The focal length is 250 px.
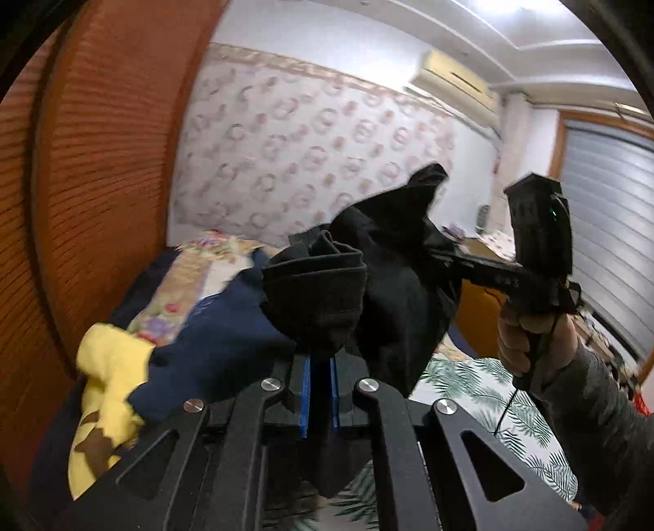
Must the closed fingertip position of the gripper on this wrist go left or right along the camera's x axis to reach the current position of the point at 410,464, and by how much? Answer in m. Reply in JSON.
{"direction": "right", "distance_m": 0.022}

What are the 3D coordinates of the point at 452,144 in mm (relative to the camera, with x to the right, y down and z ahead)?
(1158, -1153, 1821)

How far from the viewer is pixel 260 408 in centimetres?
6.5

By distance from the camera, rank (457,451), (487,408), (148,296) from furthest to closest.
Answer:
(148,296), (487,408), (457,451)

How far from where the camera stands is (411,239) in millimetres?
232

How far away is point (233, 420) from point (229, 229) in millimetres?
2135

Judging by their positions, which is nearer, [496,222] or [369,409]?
[369,409]

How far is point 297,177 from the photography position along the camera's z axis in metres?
1.896

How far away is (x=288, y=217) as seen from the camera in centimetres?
202.8

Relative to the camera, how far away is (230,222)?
1985 mm

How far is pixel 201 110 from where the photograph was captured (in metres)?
1.522

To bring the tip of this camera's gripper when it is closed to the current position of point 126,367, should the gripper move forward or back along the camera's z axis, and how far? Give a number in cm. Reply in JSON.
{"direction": "forward", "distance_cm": 18.1}

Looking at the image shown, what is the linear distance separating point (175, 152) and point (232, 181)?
94.0 cm

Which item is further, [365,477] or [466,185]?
[466,185]

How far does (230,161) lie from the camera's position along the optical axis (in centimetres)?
176.3

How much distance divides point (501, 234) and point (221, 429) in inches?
89.30

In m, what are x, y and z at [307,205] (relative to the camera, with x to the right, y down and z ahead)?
(-0.126, -0.555, 2.001)

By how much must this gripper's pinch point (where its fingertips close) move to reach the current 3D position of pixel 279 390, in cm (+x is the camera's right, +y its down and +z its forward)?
(-1.4, 0.3, -5.6)

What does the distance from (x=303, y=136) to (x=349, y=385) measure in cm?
201.4

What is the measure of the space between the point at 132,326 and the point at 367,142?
1.973m

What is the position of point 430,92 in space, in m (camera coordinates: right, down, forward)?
(0.937, -1.569, 1.623)

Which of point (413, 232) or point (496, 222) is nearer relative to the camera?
point (413, 232)

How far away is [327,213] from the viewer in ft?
6.720

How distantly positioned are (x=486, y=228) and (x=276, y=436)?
2372mm

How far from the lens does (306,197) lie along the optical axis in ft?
6.471

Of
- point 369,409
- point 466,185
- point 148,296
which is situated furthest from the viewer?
point 466,185

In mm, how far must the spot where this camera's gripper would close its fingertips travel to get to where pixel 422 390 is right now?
377
